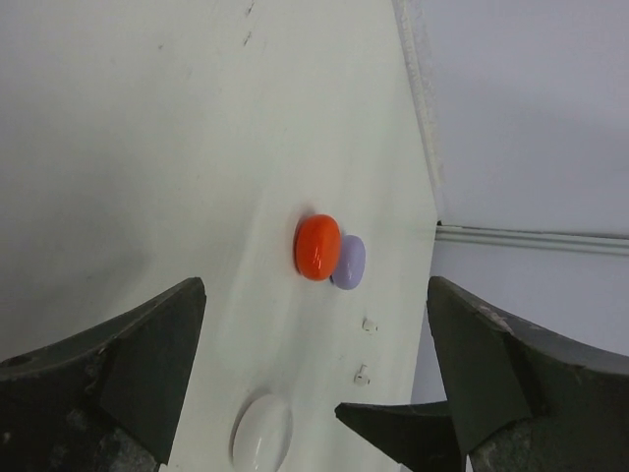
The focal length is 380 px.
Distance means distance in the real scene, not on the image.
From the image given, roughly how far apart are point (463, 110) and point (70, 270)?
0.577 metres

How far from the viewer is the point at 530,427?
0.257 feet

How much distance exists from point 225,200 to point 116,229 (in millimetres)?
64

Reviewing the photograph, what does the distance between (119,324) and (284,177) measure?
168 millimetres

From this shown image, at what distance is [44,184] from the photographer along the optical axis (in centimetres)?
11.6

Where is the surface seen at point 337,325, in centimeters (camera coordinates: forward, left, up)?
(36.3, -1.6, -8.6)

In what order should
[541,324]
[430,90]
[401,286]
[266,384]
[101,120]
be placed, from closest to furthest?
[101,120] < [266,384] < [430,90] < [401,286] < [541,324]

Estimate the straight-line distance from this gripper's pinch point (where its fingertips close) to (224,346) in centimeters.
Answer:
8.6

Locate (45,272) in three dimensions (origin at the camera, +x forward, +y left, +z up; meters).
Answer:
(0.119, 0.086, -0.012)

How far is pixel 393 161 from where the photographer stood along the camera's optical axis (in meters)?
0.507

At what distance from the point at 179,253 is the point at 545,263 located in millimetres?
896

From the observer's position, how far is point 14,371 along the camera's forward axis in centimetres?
6.5

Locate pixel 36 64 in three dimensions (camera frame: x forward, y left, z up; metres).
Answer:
(0.111, 0.083, 0.050)

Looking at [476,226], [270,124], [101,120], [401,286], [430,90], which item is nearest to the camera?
[101,120]

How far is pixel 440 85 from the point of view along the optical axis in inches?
21.34

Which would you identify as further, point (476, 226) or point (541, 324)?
point (476, 226)

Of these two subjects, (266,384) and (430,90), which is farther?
(430,90)

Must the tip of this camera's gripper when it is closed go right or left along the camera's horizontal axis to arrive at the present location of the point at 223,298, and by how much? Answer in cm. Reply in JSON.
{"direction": "left", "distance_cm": 4.9}

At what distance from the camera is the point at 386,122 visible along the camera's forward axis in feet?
1.510

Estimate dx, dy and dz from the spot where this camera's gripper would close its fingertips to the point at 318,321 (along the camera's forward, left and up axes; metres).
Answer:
(0.173, -0.001, -0.053)

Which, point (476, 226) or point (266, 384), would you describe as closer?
point (266, 384)

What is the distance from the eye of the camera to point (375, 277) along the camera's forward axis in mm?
471

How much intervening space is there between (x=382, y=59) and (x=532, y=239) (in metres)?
0.646

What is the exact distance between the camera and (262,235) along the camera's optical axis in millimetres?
232

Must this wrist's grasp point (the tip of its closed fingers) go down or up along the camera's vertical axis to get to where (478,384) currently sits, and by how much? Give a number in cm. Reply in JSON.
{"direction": "down", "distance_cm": 2.1}

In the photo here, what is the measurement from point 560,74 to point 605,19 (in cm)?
8.0

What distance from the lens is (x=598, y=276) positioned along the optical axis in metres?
0.811
